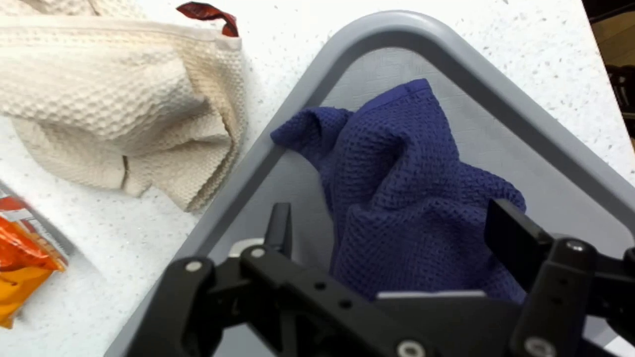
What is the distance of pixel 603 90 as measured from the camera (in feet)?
0.787

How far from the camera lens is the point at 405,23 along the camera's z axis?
217 millimetres

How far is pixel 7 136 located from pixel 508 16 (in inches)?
14.19

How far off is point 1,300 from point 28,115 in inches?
7.09

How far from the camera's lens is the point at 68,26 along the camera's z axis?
199 mm

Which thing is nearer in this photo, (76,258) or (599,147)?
(599,147)

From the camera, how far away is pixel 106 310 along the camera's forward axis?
0.313 metres

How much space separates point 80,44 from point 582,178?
32.5 cm

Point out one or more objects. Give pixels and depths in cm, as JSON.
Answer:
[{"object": "cream cloth", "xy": [113, 99], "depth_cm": 17.7}]

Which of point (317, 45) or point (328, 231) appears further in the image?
point (328, 231)

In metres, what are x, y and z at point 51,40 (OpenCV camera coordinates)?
(-0.146, -0.073, 0.196)

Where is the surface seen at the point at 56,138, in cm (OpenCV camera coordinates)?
(-17.6, -2.4, 24.1)

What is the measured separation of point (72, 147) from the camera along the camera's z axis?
0.245m

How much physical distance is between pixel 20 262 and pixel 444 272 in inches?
11.51

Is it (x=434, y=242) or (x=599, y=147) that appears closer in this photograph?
(x=434, y=242)

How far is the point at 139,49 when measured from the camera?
0.594 ft

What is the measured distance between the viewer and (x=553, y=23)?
22.9 cm

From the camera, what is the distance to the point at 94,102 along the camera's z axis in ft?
0.581
